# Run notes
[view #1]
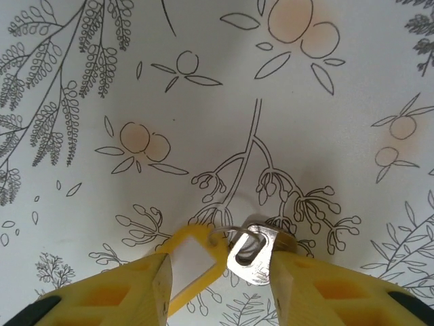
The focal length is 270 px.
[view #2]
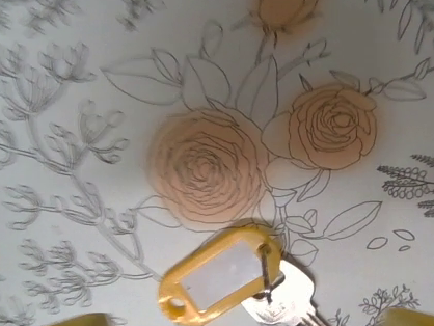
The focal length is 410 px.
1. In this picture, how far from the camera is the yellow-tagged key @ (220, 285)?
138 mm.
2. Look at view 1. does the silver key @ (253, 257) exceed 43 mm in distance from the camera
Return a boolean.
True
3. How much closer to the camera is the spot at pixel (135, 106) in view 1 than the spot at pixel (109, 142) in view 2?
53 mm.
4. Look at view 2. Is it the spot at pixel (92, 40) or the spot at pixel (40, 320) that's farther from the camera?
The spot at pixel (40, 320).
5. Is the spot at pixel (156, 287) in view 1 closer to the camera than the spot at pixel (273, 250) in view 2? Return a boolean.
True
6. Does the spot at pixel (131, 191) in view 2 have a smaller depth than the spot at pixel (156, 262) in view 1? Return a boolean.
False
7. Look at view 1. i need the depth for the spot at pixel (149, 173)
90 mm.
